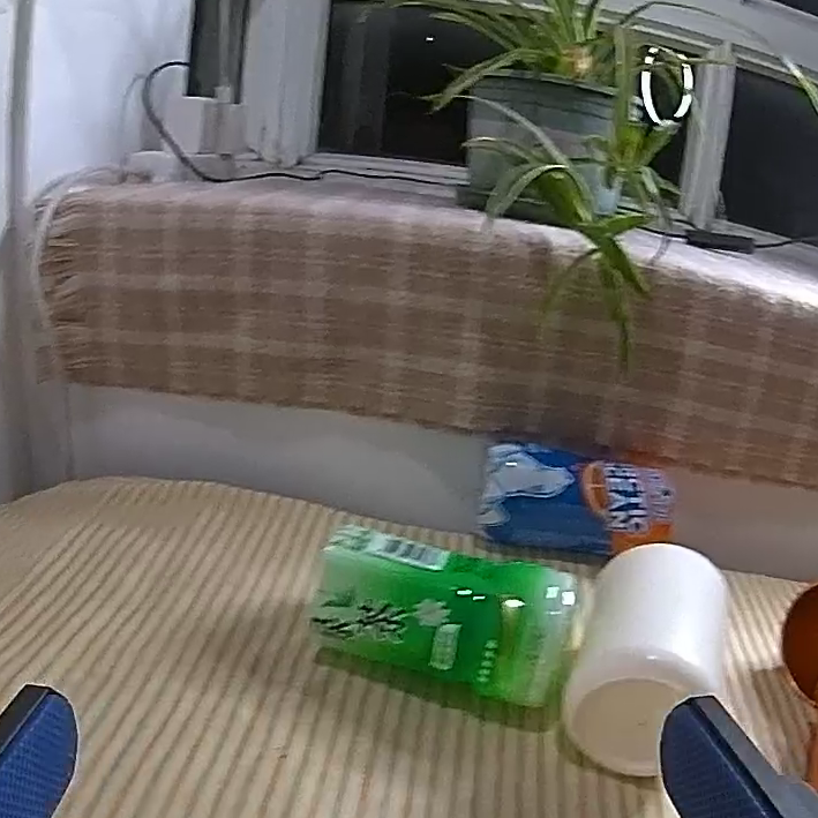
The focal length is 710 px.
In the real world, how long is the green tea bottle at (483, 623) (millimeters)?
116mm

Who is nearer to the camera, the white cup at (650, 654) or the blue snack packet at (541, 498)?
the white cup

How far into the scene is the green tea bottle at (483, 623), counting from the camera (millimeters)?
301mm

